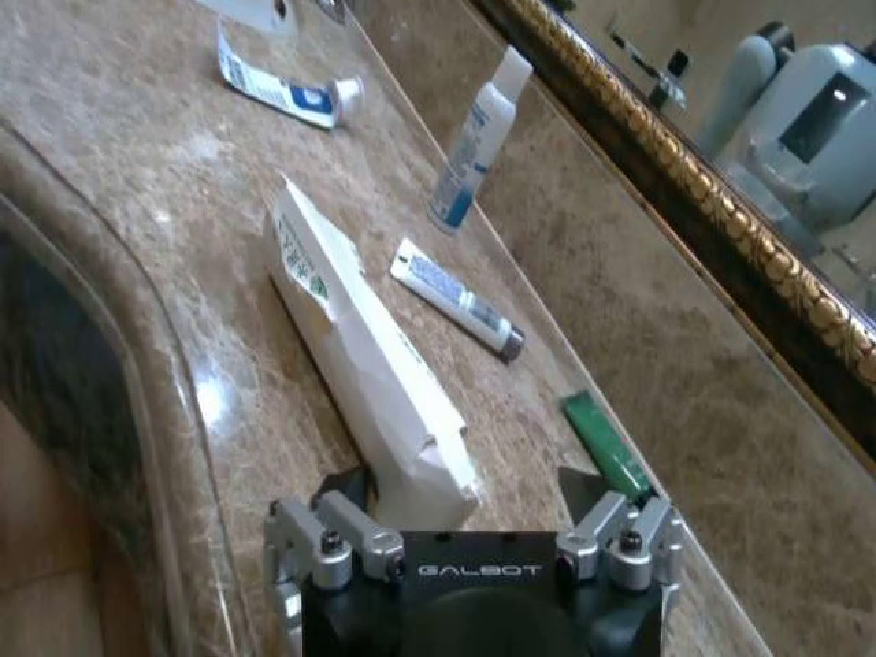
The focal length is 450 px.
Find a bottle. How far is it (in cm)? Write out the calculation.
Pixel: (490, 117)
Edge pixels: (462, 131), (498, 147)
Apparent size = sqrt((498 - 462)^2 + (147 - 131)^2) = 39 px
Real size ≈ 3.6 cm
Depth = focal length * real size / apparent size = 450 * 3.6 / 39 = 41.5 cm
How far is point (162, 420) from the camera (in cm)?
18.7
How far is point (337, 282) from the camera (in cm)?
22.8
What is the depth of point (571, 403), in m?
0.385
